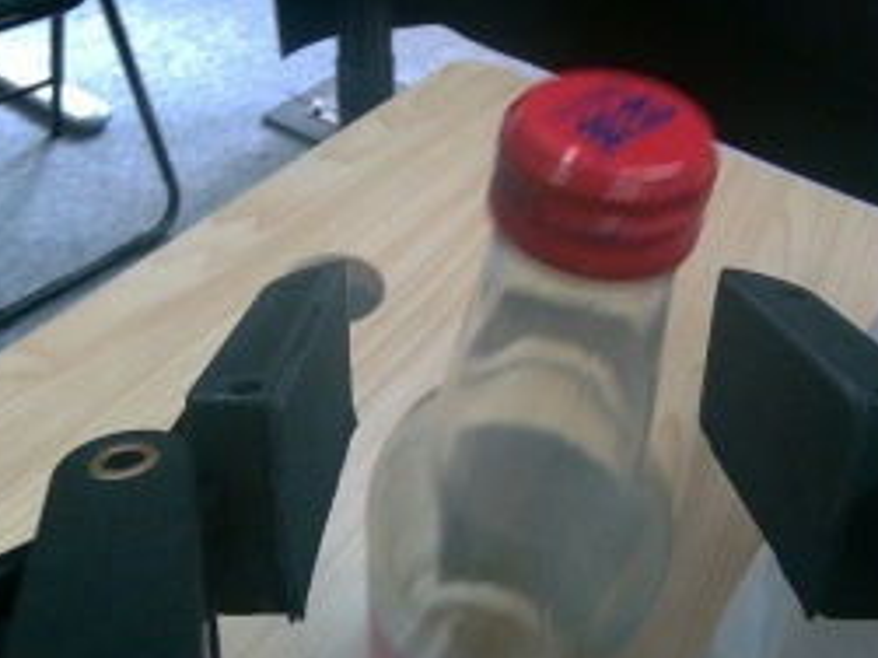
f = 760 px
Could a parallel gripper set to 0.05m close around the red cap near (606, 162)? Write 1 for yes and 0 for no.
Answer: 1
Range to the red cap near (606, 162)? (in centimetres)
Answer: Somewhere near 8.7cm.
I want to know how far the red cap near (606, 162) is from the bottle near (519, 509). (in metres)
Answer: Around 0.062m, point to point.
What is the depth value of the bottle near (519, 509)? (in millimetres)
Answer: About 124mm from the camera.
